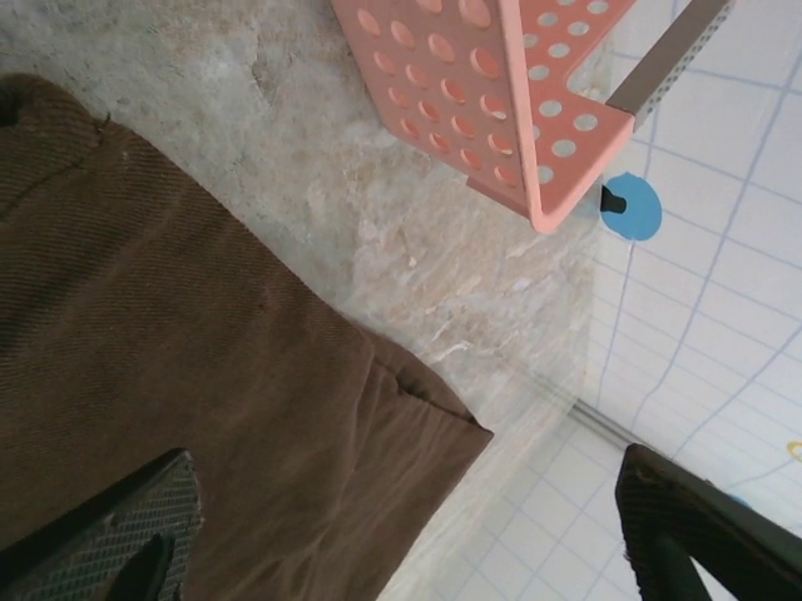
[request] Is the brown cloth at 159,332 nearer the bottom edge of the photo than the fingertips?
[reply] No
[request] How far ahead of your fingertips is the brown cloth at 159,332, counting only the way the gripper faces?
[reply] 2.9 inches
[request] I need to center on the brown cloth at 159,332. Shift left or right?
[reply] Left
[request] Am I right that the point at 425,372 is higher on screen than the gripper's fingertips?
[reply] Yes
